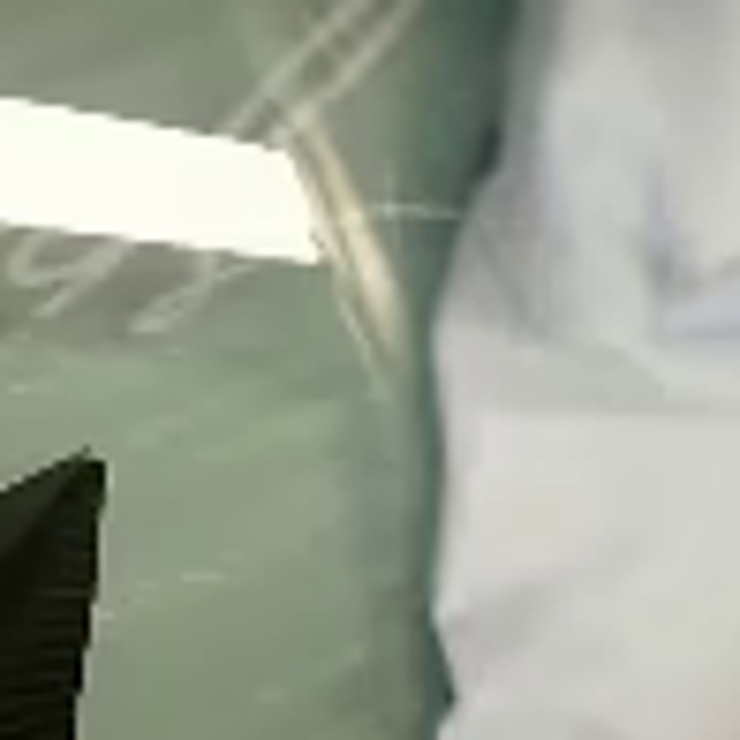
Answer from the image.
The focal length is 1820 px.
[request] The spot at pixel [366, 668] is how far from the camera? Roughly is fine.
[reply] About 0.26 m.
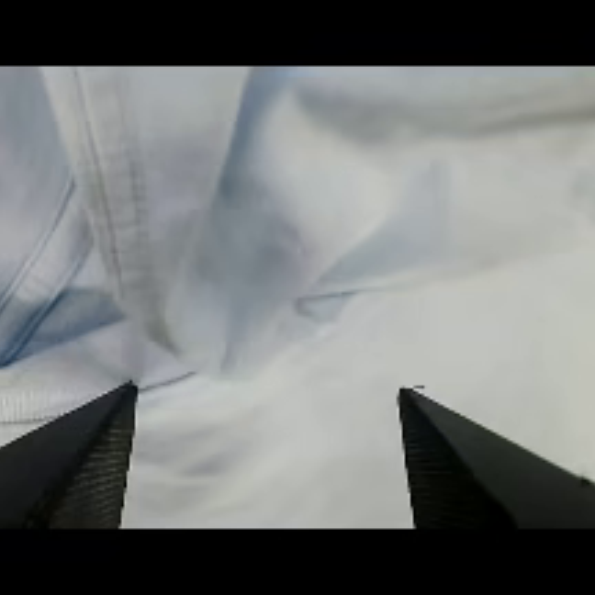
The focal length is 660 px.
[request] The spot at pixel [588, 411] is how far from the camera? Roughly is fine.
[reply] About 0.30 m.
